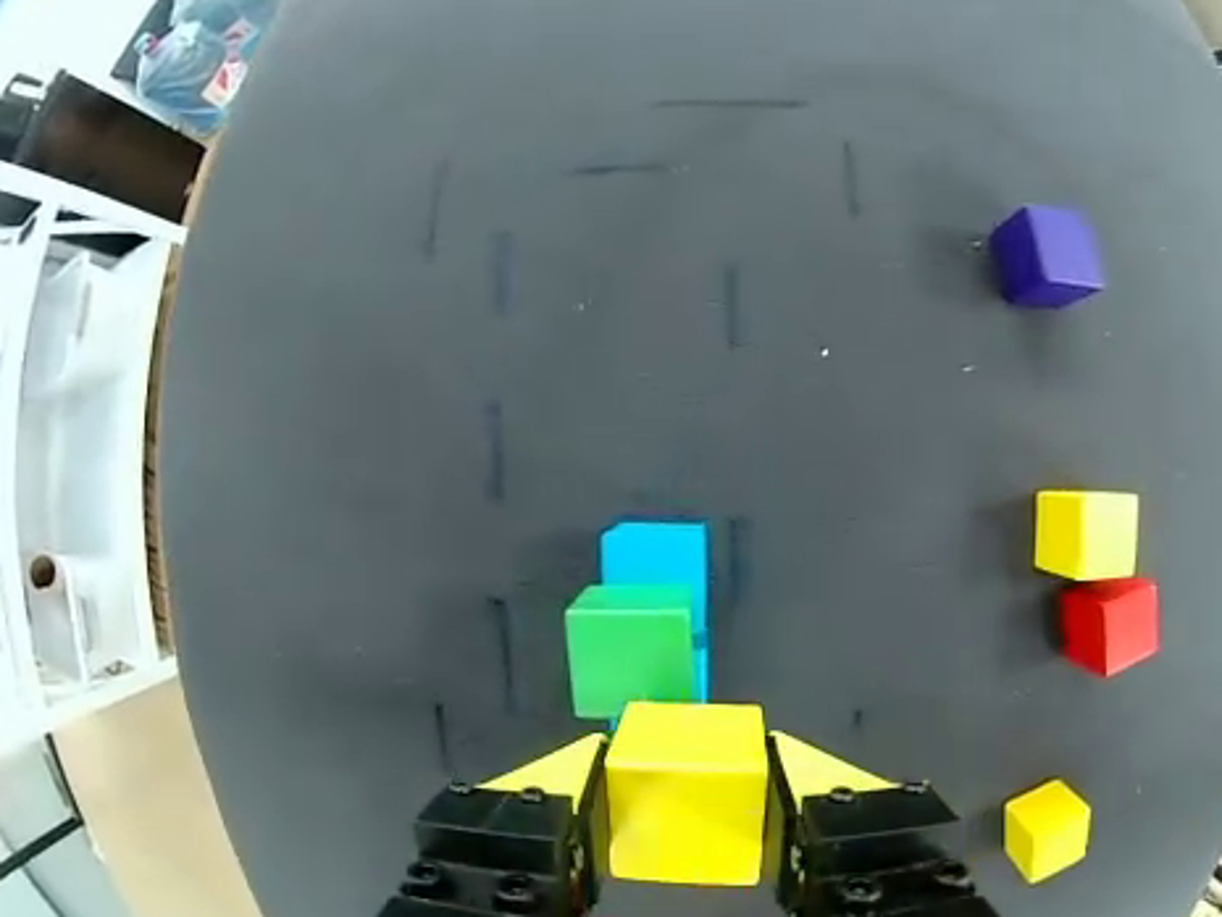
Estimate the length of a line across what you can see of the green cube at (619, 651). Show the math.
True size ≈ 3.1 cm
Edges: (569, 654), (693, 648)
Size in the image = √((693 − 569)² + (654 − 648)²) = 124 px
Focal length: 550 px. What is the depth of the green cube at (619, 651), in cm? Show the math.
Distance = focal length × true size / size in the image = 550 × 3.1 / 124 = 13.8 cm
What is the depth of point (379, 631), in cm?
19.7
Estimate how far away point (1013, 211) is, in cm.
17.0
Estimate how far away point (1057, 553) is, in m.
0.168
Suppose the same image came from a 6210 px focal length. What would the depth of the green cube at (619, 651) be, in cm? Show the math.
Distance = focal length × true size / size in the image = 6210 × 3.1 / 124 = 155.2 cm
